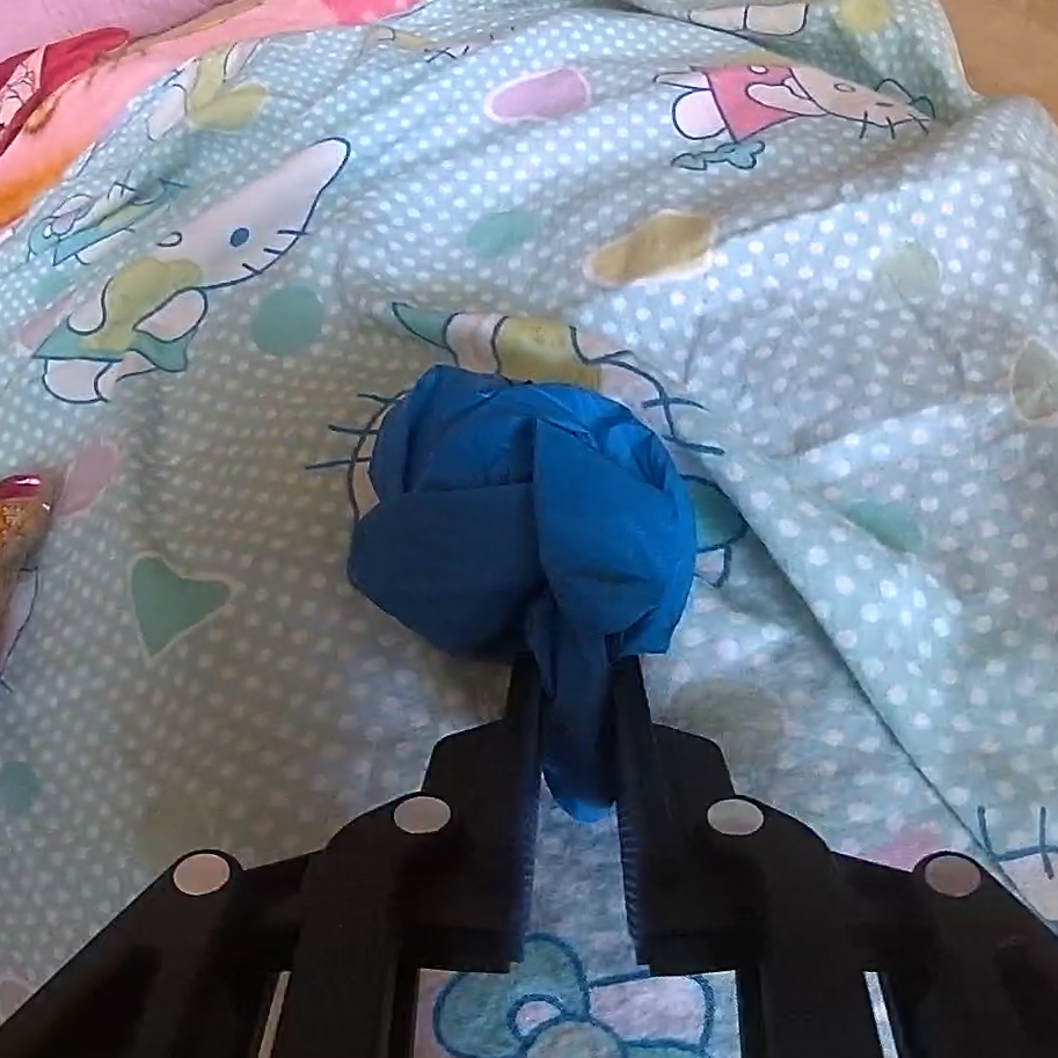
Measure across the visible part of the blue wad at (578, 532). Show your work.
Actual size: about 5.4 cm
Opposite edges: (450, 653), (668, 449)
Apparent size = sqrt((668 - 450)^2 + (653 - 449)^2) = 299 px
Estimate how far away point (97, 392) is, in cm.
19.7
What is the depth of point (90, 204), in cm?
26.1
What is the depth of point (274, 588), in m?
0.148
